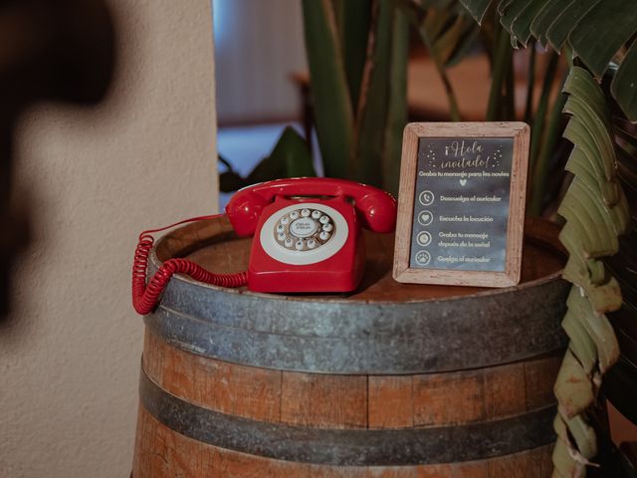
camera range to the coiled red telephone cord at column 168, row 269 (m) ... 1.62
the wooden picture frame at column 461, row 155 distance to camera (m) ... 1.66
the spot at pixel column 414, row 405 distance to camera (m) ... 1.51
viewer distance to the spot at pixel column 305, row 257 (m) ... 1.63
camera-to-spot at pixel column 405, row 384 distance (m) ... 1.51
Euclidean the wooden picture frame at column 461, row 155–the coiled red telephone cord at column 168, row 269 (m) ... 0.41
